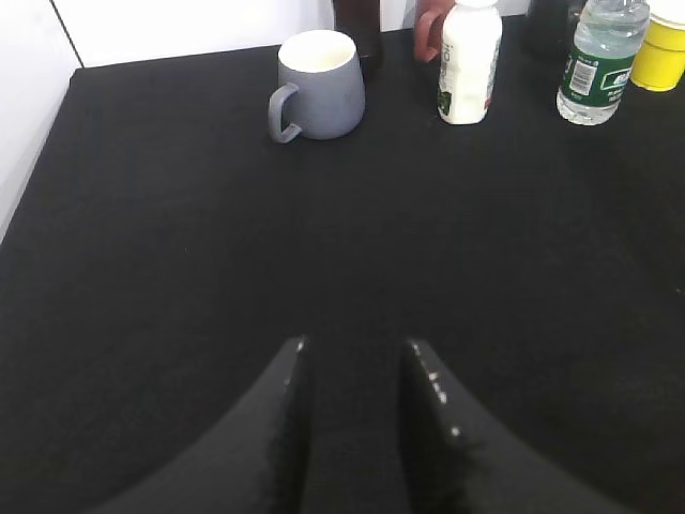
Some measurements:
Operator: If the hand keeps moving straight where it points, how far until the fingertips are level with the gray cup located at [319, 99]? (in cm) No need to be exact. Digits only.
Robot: 41
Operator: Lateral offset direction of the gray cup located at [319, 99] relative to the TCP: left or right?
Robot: left
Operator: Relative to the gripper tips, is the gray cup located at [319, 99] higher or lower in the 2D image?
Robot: higher
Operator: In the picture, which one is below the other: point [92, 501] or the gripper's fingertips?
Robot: point [92, 501]
